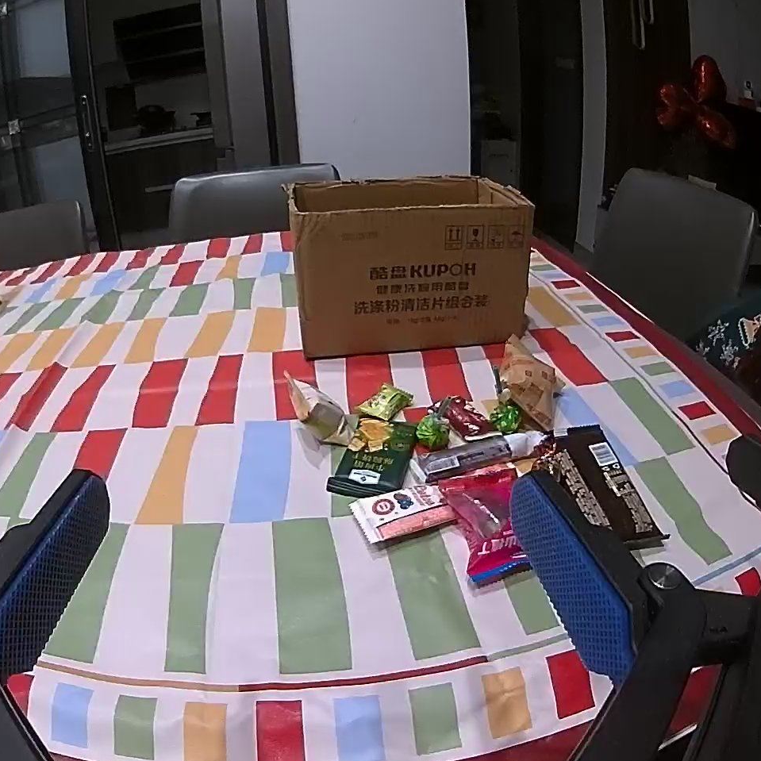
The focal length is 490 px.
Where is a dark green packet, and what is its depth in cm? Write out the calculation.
Position in the image: (365, 474)
Endpoints: (345, 450), (407, 468)
Size in the image = √((407 − 345)² + (468 − 450)²) = 65 px
Real size ≈ 4.7 cm
Distance = focal length × real size / size in the image = 490 × 4.7 / 65 = 35.4 cm
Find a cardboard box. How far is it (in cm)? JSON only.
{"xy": [378, 251], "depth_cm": 43.0}
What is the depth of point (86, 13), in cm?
133.1
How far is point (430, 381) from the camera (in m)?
0.437
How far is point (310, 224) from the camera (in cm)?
41.6
